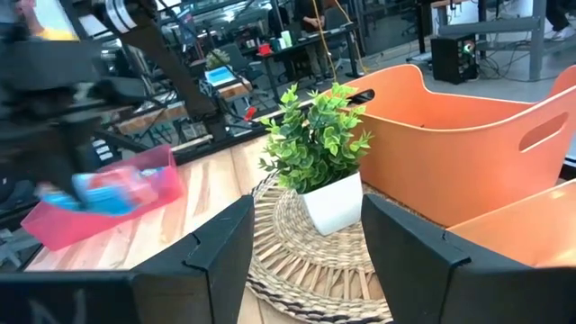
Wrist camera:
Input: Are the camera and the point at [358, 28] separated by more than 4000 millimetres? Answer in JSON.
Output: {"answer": true}
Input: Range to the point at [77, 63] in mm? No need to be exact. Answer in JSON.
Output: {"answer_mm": 225}
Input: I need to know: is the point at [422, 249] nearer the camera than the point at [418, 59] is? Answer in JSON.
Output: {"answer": true}
